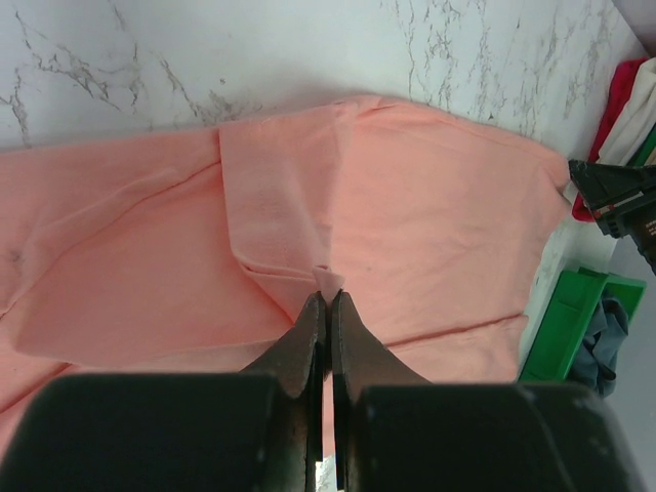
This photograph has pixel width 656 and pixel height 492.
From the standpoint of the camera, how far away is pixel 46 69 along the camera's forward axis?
178mm

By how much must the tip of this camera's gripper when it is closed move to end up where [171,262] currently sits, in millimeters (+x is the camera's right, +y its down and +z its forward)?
(-91, -10, 81)

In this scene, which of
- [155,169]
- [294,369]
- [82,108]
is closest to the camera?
[294,369]

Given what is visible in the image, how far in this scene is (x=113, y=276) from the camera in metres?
0.21

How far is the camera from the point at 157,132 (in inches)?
8.41

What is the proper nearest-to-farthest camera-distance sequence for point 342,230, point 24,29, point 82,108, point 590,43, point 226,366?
point 24,29 → point 82,108 → point 226,366 → point 342,230 → point 590,43

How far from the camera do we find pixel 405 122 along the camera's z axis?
31.9 centimetres

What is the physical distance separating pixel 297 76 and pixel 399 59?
0.292 ft

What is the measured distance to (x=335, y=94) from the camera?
273 millimetres

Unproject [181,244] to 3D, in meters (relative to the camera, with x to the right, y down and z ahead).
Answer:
(-0.088, -0.002, 0.231)

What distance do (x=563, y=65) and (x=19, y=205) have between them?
0.50 meters

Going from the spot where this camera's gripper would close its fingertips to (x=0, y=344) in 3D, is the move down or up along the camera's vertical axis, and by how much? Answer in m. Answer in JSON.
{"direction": "down", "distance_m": 0.030}

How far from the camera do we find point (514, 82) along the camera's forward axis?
38.9cm

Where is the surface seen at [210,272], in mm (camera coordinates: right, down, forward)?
(-74, 15, 241)

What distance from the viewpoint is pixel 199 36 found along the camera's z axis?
211 mm

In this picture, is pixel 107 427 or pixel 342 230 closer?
pixel 107 427

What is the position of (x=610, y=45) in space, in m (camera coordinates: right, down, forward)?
(0.337, -0.246, 0.485)

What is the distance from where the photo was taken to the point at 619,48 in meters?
0.50

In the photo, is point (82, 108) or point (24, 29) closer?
point (24, 29)

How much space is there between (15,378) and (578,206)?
0.64m

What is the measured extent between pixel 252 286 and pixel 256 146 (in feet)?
0.28

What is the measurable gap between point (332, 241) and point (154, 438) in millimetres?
282

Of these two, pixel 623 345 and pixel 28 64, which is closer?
pixel 28 64

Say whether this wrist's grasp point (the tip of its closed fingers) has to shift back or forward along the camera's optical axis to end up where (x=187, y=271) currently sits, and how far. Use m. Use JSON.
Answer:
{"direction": "forward", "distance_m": 0.085}

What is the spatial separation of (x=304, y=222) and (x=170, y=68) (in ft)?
0.37

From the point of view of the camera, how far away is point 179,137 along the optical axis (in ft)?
0.71

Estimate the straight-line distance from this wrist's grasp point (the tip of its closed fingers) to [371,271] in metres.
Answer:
0.20
